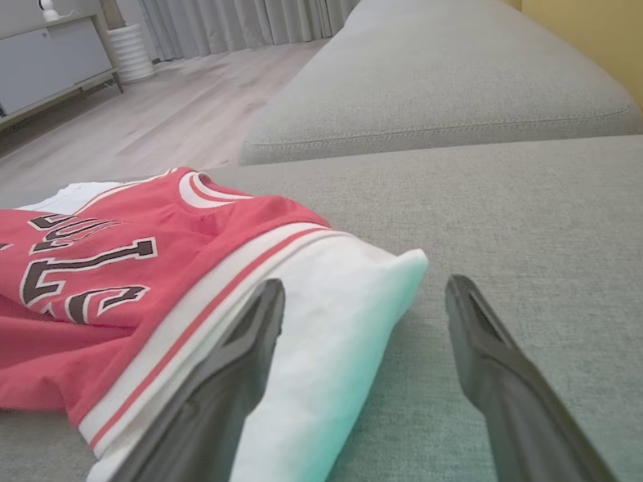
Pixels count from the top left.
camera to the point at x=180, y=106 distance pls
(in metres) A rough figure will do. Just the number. 2.30
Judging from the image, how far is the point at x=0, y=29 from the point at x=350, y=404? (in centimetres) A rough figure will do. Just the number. 312
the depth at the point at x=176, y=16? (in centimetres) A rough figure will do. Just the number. 363
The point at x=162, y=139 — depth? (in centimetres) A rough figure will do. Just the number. 186
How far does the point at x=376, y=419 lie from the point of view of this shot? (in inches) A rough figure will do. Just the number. 6
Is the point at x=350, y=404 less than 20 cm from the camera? yep
